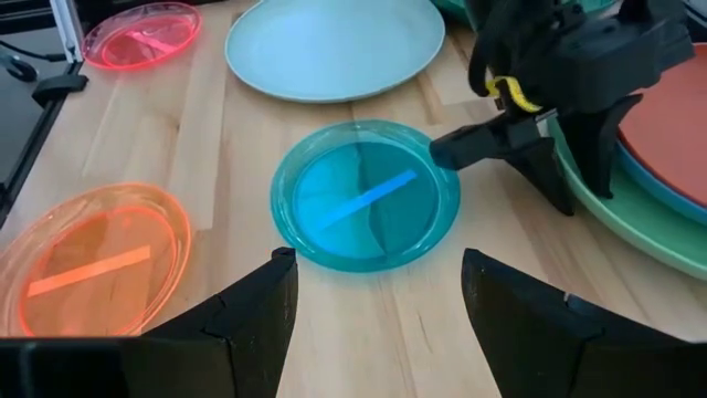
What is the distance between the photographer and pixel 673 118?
0.28m

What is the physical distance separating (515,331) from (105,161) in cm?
40.3

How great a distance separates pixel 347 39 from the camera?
1.449 ft

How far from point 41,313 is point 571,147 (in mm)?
417

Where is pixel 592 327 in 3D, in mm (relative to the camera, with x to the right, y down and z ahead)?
(42, 22, 62)

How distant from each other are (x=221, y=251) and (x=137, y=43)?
1.204 ft

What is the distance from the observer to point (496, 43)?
9.45 inches

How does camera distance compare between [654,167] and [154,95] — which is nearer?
[654,167]

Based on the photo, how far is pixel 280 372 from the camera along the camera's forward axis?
0.09 metres

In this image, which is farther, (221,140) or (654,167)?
(221,140)

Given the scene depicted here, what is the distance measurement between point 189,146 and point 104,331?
0.598 feet

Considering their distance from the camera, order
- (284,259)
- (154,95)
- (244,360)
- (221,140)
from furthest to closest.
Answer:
(154,95), (221,140), (284,259), (244,360)

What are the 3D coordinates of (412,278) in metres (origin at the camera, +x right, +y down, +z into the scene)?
(0.045, 0.056, 0.264)

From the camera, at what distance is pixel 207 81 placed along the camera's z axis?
0.42 meters

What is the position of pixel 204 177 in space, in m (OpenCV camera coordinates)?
(-0.137, -0.022, 0.334)

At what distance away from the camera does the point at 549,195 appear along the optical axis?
27.8cm

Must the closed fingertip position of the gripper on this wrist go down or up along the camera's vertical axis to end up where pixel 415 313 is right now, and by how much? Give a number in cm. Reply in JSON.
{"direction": "down", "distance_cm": 5.9}

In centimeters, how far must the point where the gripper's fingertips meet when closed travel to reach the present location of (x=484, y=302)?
3.0

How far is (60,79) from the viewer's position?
1.421ft

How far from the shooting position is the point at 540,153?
0.26 metres

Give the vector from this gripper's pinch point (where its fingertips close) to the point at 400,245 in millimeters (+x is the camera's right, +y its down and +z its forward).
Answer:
(27, 16, 169)

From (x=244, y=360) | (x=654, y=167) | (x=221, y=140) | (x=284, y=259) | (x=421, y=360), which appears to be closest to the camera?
(x=244, y=360)

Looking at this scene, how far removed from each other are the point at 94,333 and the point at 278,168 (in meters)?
0.19

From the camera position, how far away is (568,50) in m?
0.20

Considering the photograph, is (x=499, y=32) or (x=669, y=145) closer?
(x=499, y=32)

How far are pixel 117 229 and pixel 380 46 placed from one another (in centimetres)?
33.7

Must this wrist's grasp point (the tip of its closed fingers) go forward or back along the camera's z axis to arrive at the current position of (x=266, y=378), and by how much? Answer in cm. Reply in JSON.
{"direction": "back", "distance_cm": 3.1}
